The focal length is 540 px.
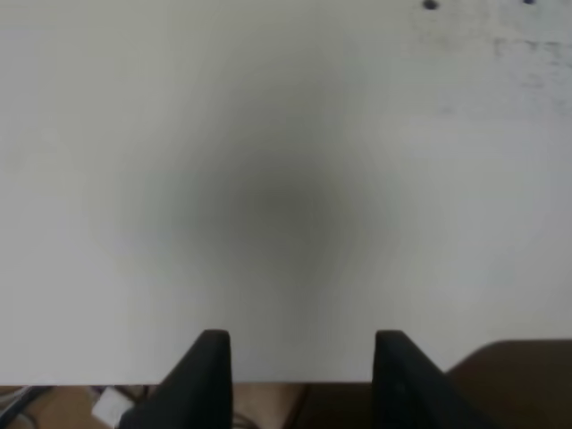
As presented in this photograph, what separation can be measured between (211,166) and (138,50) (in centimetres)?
10.0

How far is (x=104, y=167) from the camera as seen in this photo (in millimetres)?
363

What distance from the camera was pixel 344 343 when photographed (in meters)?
0.342

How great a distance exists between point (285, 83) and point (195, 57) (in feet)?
0.218

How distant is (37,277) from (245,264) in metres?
0.130

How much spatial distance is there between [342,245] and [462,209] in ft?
0.278

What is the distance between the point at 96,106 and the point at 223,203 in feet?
0.362

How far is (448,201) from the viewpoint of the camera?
0.367m

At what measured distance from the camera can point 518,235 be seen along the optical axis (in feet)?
1.192

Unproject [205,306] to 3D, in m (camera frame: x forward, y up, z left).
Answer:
(0.344, -0.061, 0.051)

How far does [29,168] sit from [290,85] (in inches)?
7.26

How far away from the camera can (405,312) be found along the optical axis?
13.70 inches

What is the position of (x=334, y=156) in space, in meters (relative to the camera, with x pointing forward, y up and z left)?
(0.372, 0.036, -0.034)

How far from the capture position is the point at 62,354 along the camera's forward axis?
0.334 metres

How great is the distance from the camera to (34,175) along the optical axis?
360mm

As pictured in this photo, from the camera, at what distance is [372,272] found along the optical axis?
0.354 meters

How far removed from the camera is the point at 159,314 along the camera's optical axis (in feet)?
1.123

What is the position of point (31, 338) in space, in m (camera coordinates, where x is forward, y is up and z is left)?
(0.336, -0.079, 0.155)
